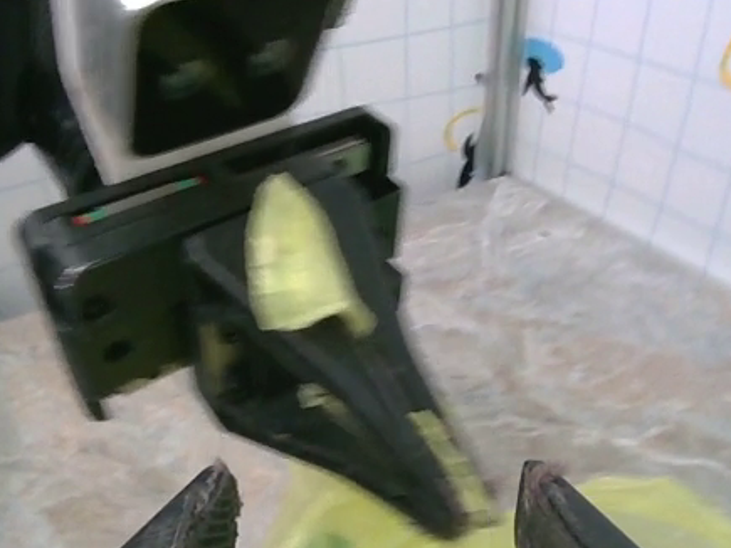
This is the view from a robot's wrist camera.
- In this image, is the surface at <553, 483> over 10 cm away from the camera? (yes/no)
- no
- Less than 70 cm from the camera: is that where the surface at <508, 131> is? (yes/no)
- no
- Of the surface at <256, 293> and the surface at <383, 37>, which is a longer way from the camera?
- the surface at <383, 37>
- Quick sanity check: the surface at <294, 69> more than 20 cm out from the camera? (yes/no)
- no
